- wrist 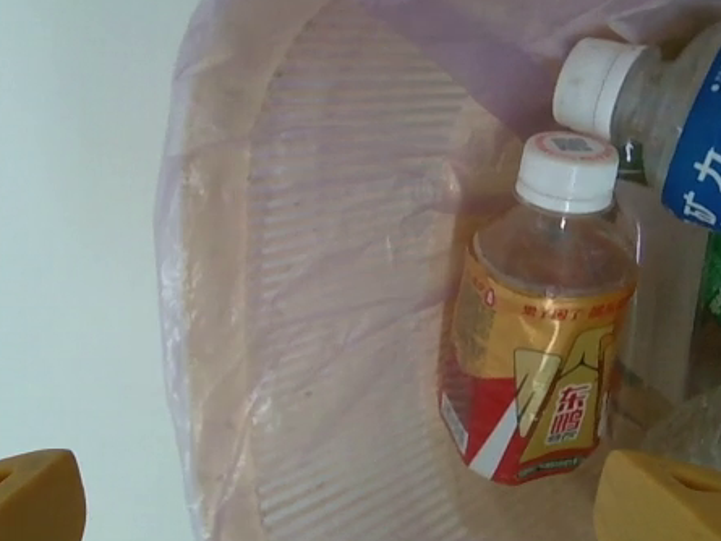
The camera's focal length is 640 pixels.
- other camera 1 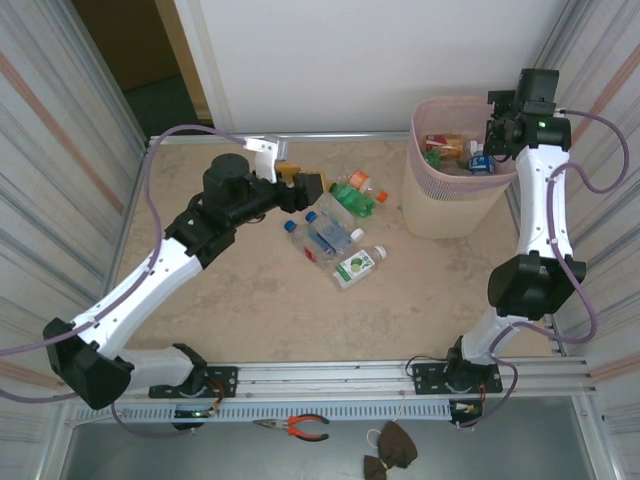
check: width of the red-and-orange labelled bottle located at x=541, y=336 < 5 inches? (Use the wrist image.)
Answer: Yes
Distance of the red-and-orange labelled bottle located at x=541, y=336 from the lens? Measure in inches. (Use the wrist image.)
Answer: Around 8.3 inches
